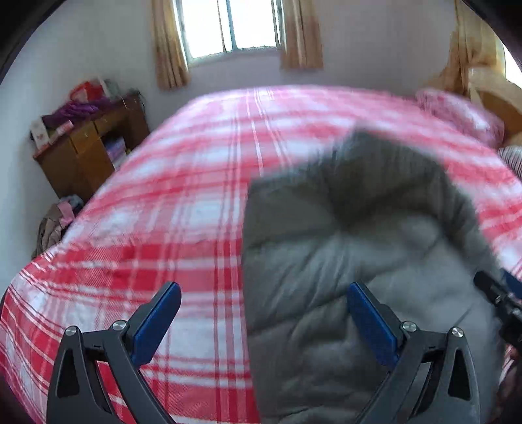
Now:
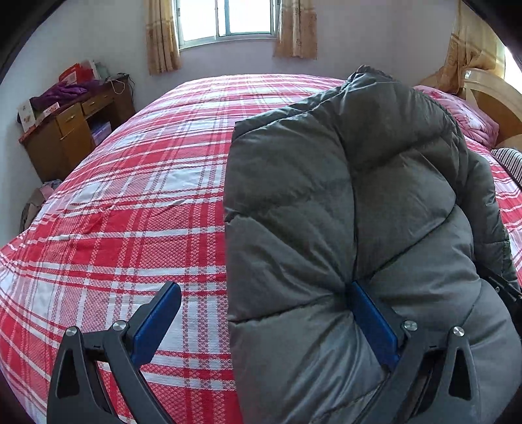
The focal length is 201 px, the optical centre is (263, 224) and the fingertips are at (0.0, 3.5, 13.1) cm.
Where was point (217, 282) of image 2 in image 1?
[240, 303]
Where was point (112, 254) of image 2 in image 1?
[148, 281]
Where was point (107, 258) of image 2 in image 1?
[144, 285]
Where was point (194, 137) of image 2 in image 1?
[211, 165]
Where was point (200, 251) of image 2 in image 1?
[225, 278]
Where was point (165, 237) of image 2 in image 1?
[195, 267]
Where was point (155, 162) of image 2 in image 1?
[177, 194]
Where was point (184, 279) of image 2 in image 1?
[214, 300]
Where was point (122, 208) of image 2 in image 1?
[153, 242]
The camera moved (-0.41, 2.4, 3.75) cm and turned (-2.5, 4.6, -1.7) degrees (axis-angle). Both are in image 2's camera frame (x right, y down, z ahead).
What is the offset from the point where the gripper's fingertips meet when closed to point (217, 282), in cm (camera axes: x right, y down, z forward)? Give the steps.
In image 1: (240, 303)
Lens distortion: too large to triangulate
Depth by eye ~ 14.0 cm
Right of the camera ~ -3.4 cm
Down from the camera ~ 4.3 cm
Offset = (right, down, depth) - fingertips = (-3.4, 4.3, 14.0) - (0.0, 3.5, 13.1) = (-3.4, 0.8, 0.9) cm
Is that point where the fingertips would close? maybe
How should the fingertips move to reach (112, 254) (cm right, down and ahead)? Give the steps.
In image 1: (148, 281)
Lens distortion: too large to triangulate
Depth by eye ~ 14.7 cm
Right of the camera ~ -14.1 cm
Down from the camera ~ 2.8 cm
Offset = (right, down, depth) - fingertips = (-14.1, 2.8, 14.7) - (0.0, 3.5, 13.1) = (-14.1, -0.7, 1.6) cm
Is that point where the fingertips would close? no
